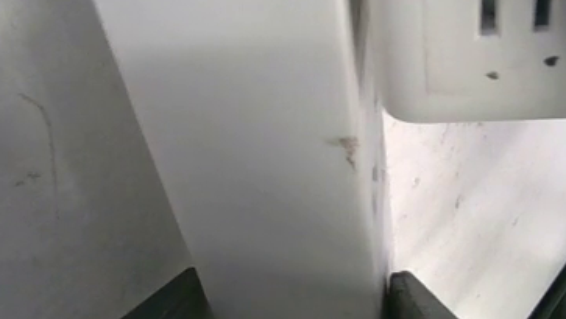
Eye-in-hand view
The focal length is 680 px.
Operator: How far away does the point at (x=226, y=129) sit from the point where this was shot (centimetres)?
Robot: Maybe 9.5 centimetres.
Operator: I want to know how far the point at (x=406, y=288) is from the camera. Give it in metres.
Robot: Maybe 0.124 metres.
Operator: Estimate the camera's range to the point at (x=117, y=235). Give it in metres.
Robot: Looks like 0.136 metres.
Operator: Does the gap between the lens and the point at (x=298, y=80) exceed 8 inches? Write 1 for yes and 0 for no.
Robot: 0
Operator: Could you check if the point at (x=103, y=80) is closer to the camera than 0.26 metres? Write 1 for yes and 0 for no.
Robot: 1
